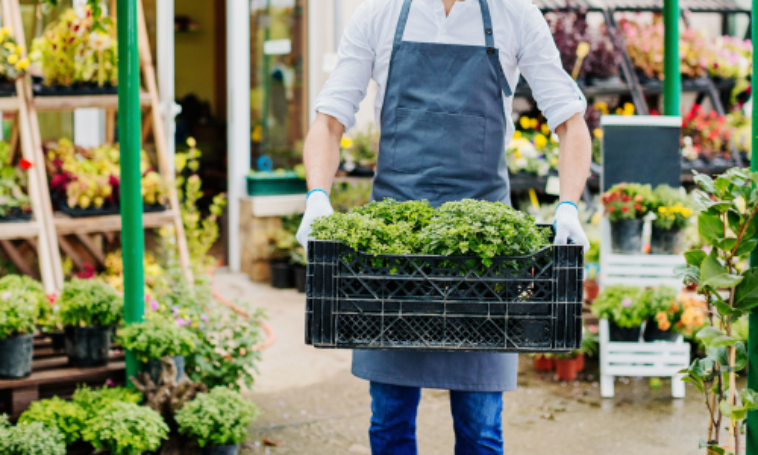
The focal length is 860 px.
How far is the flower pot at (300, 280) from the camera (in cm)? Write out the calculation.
Edge pixels: (299, 264), (299, 292)
Actual span ~ 20.9 cm
Apparent span = 292 - 264 = 28 px
Distance from the camera = focal length * actual span / apparent span = 860 * 20.9 / 28 = 641.9 cm
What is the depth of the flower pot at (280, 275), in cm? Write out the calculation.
Edge pixels: (281, 261), (281, 288)
Actual span ~ 20.4 cm
Apparent span = 288 - 261 = 27 px
Distance from the camera = focal length * actual span / apparent span = 860 * 20.4 / 27 = 649.8 cm
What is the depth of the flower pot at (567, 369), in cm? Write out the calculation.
Edge pixels: (566, 358), (566, 380)
Actual span ~ 11.8 cm
Apparent span = 380 - 358 = 22 px
Distance from the camera = focal length * actual span / apparent span = 860 * 11.8 / 22 = 461.3 cm
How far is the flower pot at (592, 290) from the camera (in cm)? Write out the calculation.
Edge pixels: (590, 278), (590, 303)
Actual span ~ 14.1 cm
Apparent span = 303 - 278 = 25 px
Distance from the camera = focal length * actual span / apparent span = 860 * 14.1 / 25 = 485.0 cm
